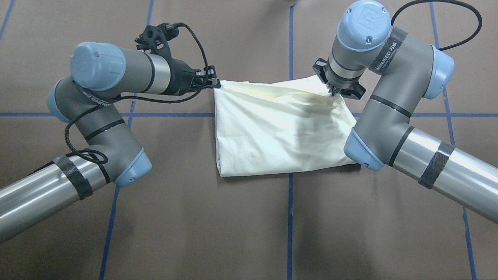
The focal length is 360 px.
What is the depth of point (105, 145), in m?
0.64
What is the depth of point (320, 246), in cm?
78.7
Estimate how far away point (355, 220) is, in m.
0.81
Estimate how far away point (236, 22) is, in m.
1.00
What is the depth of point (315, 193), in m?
0.83
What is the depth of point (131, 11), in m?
1.01
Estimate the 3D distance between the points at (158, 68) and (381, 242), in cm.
58.0
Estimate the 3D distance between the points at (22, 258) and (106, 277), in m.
0.19
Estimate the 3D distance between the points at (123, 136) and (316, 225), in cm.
43.5
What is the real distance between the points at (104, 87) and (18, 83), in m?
0.54
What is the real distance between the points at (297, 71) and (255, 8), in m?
0.25
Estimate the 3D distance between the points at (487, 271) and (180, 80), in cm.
75.8
